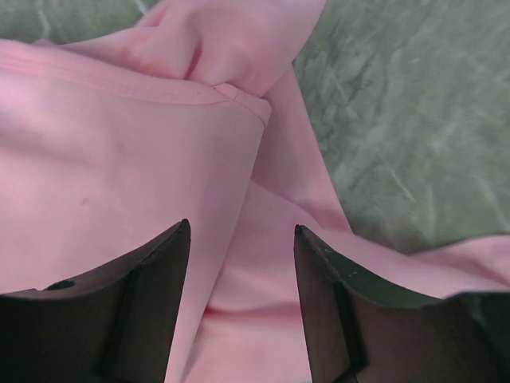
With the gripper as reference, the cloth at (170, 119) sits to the left.
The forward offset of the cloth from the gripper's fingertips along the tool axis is 0.054 m.
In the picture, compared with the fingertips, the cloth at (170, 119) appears higher.
